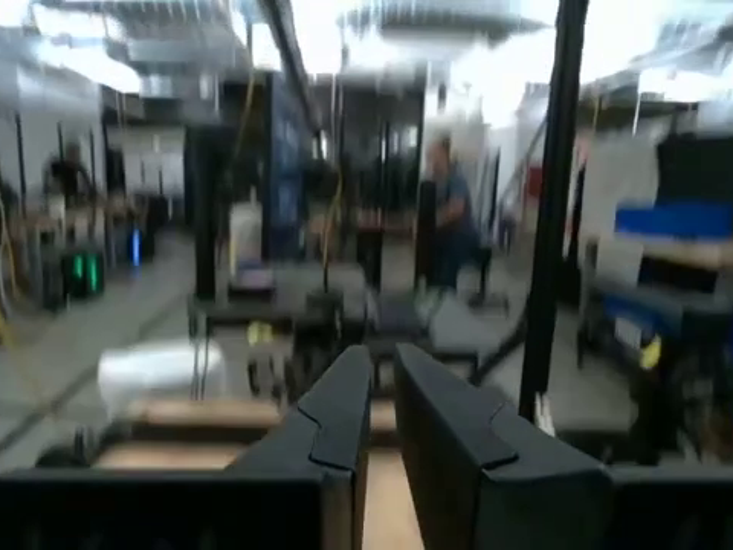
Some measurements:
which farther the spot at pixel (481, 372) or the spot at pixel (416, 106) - The spot at pixel (416, 106).
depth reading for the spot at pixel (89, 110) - 387 cm.
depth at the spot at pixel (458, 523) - 7 cm.
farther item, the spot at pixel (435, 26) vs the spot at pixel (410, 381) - The spot at pixel (435, 26).
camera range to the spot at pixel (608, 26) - 263 cm.
